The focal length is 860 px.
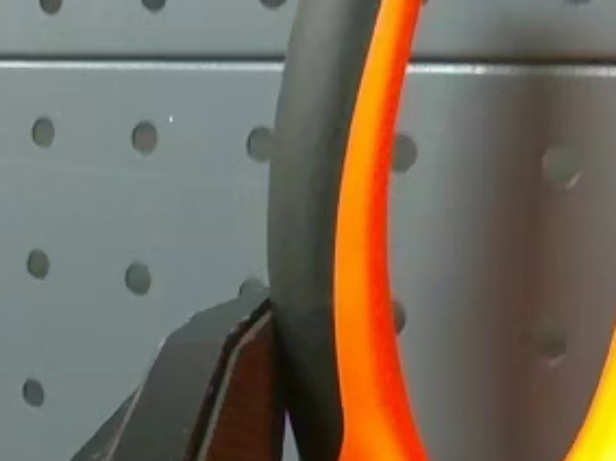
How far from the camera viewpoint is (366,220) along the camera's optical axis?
0.09 metres

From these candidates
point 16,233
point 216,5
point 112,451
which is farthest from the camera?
point 16,233

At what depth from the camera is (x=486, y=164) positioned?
0.12 m

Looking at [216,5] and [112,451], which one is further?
[216,5]

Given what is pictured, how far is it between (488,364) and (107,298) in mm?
68

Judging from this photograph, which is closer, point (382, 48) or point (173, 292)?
point (382, 48)

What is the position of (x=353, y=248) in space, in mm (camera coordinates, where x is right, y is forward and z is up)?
(5, 84, -2)

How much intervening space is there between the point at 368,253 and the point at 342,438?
18 millimetres

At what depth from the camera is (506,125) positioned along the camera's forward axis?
0.12 m

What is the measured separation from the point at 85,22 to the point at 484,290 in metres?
0.08

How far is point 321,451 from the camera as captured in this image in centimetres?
8.6

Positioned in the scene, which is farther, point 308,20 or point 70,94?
point 70,94

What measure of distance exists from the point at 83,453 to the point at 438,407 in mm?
61

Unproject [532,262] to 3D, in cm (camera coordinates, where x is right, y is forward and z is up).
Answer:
(3.0, 11.3, -0.4)

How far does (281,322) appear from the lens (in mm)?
88

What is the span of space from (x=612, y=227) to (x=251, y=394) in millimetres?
53

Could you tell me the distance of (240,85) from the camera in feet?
0.45

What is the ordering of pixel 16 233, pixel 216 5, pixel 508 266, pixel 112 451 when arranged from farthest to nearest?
pixel 16 233 → pixel 216 5 → pixel 508 266 → pixel 112 451

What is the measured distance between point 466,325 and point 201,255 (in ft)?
0.15

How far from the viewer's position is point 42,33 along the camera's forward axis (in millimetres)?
159

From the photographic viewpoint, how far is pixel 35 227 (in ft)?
0.53

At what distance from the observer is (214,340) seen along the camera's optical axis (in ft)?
0.27

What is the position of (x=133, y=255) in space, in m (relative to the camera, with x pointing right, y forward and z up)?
(-0.028, 0.149, -0.004)
